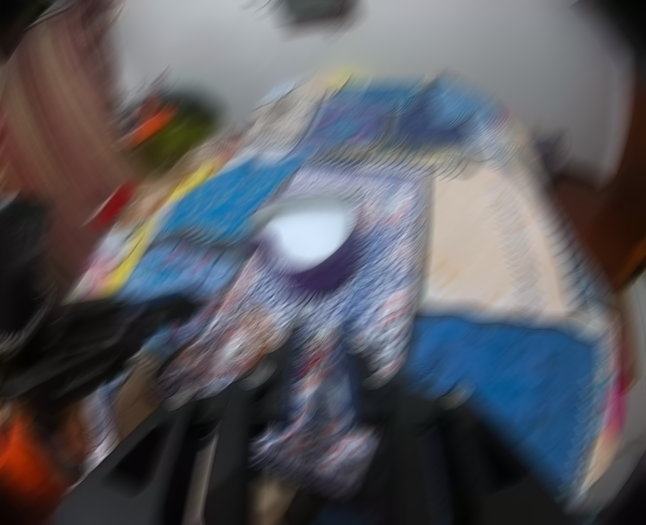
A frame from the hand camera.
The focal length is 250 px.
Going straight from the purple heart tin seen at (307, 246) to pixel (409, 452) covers 166 mm.
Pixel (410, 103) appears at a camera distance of 573 mm.
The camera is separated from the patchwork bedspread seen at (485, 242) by 195 mm.
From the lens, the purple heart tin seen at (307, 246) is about 196 mm away.
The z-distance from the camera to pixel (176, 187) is 621 mm.
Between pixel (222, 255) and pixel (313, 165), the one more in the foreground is pixel (222, 255).
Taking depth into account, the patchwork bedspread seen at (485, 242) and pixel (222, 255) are 268 mm apart.
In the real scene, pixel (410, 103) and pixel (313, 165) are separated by 506 mm, point to point.
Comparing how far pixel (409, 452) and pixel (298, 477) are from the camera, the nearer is pixel (409, 452).
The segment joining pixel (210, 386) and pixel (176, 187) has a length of 654 mm.
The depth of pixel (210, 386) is 154 mm.
